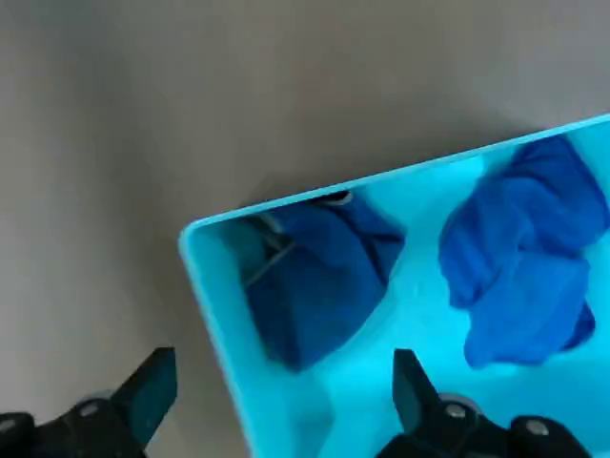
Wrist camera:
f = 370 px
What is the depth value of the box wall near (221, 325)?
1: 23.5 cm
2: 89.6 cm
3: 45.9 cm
1: 23.5 cm
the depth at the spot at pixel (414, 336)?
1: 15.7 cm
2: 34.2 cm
2: 34.2 cm
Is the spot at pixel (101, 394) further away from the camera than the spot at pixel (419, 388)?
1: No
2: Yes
2: Yes
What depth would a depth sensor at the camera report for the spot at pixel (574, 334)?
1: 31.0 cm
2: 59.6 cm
1: 31.0 cm
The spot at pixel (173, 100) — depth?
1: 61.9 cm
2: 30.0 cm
2: 30.0 cm
